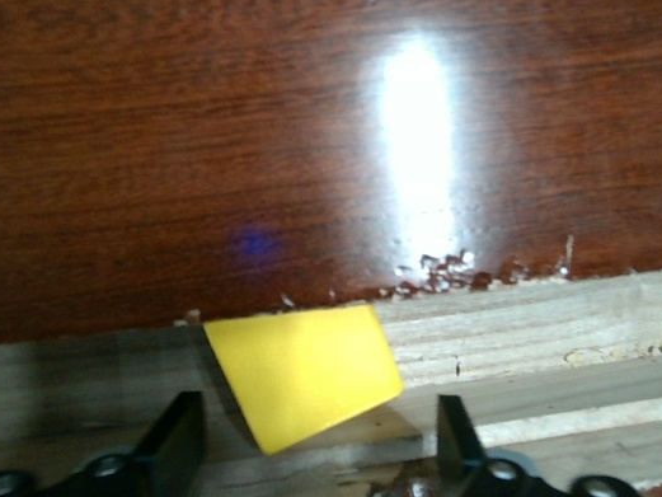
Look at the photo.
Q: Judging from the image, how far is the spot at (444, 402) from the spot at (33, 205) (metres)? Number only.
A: 0.116
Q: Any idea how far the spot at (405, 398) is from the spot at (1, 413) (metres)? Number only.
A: 0.158
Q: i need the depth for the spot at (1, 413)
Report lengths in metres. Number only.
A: 0.197
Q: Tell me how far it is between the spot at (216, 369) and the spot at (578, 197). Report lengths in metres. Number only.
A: 0.151
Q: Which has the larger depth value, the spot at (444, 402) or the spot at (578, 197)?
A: spot at (444, 402)
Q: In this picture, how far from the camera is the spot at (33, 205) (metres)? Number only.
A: 0.108
